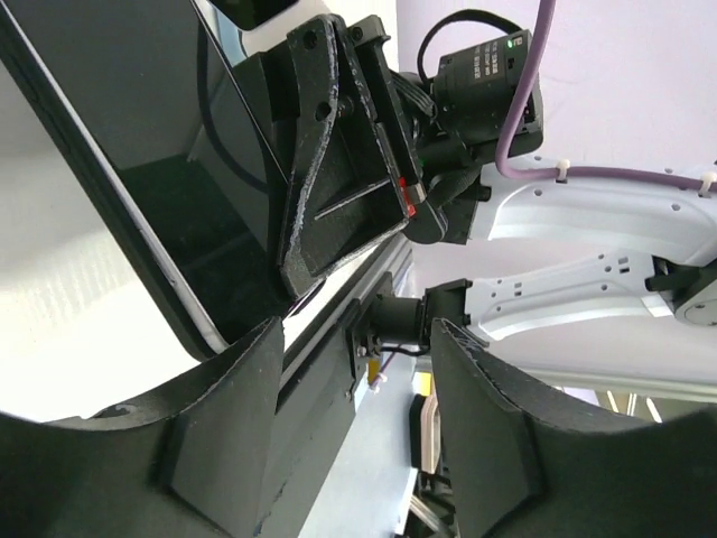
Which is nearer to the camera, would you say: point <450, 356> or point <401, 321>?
Point <450, 356>

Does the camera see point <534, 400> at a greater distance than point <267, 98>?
Nope

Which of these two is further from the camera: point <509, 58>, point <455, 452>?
Point <509, 58>

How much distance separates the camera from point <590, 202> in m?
0.319 m

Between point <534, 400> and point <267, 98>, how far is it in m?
0.176 m

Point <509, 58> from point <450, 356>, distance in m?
0.206 m

